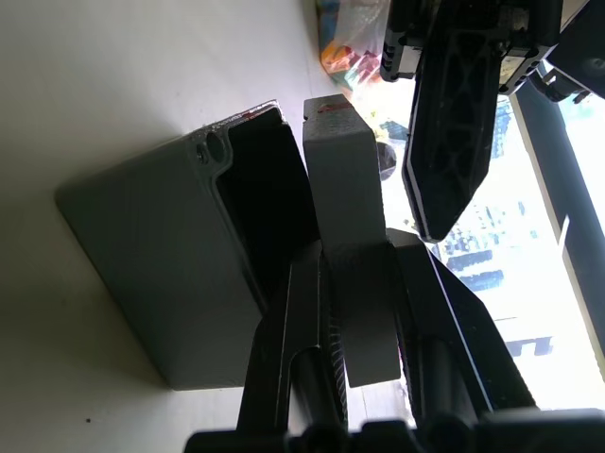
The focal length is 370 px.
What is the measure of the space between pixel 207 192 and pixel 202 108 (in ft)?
0.36

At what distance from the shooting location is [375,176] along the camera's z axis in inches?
3.15

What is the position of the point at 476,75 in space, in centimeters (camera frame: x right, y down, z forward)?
(6.0, -5.2, 12.6)

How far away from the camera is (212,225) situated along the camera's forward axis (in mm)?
94

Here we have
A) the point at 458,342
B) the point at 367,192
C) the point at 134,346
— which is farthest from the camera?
the point at 134,346

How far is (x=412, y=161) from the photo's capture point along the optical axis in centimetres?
12.9

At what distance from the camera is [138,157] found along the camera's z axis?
0.10m

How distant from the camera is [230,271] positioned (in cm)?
9.8

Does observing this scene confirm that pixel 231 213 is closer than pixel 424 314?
No

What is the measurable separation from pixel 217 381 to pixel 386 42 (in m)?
0.14

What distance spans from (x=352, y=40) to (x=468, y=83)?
0.38 m

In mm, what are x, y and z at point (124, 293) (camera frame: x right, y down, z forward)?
(-52, 20, 106)

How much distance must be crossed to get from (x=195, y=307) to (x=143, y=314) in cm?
1.7

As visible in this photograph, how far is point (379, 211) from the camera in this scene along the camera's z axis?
0.08 m

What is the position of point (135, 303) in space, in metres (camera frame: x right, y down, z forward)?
(-0.049, 0.023, 0.107)

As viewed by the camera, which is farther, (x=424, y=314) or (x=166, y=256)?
(x=166, y=256)

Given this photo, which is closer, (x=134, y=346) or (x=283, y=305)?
(x=283, y=305)

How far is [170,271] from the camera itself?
101 mm

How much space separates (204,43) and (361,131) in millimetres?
159

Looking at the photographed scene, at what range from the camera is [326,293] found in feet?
0.26

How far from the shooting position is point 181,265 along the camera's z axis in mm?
100

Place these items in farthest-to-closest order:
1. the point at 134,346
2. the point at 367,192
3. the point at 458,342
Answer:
1. the point at 134,346
2. the point at 367,192
3. the point at 458,342

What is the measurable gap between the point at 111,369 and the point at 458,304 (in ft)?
0.31
